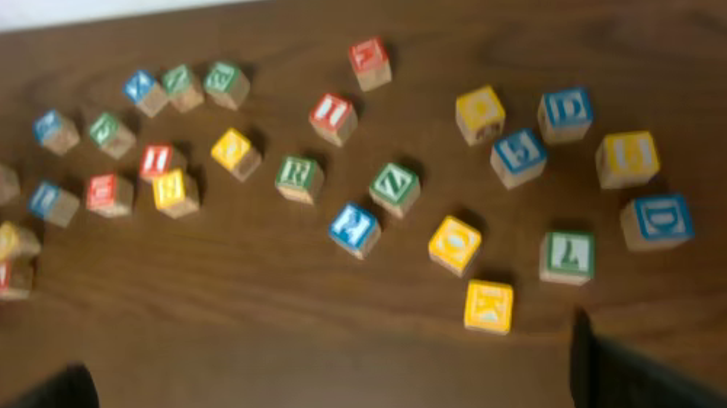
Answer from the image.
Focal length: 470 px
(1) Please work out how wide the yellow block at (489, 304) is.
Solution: Roughly 29 mm.
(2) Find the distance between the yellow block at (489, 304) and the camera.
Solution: Roughly 332 mm.
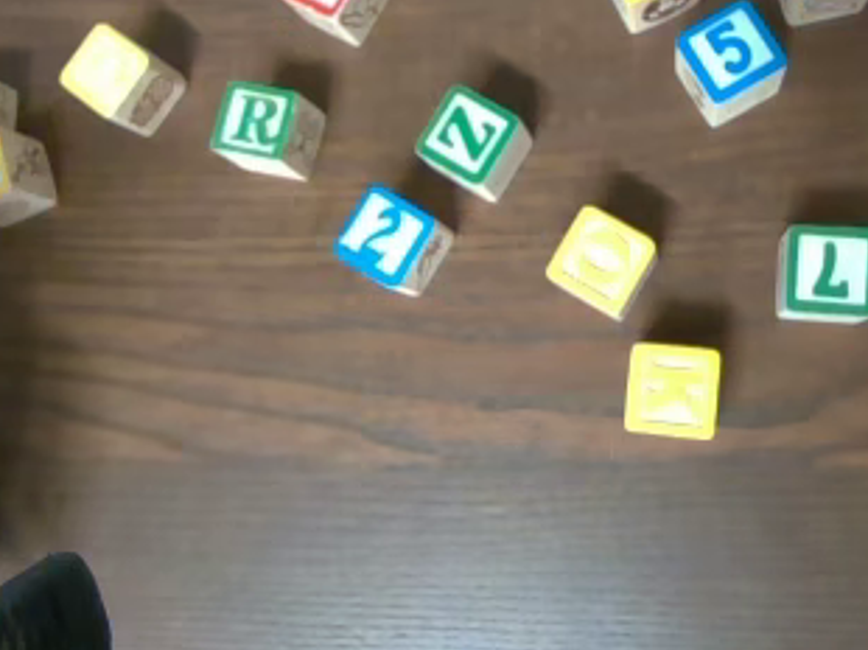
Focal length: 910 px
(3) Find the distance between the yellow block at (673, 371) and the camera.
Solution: Roughly 310 mm.
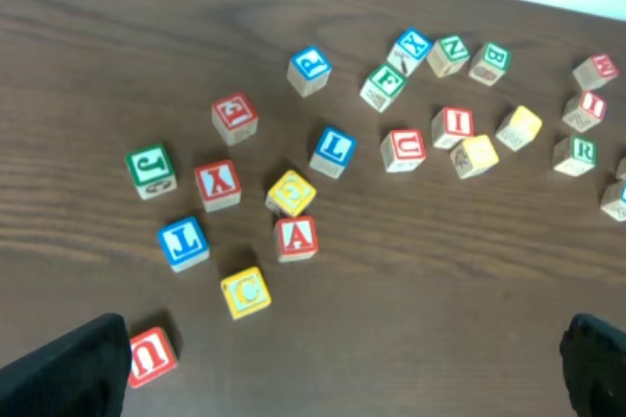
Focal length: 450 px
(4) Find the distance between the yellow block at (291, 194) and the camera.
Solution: Roughly 374 mm.
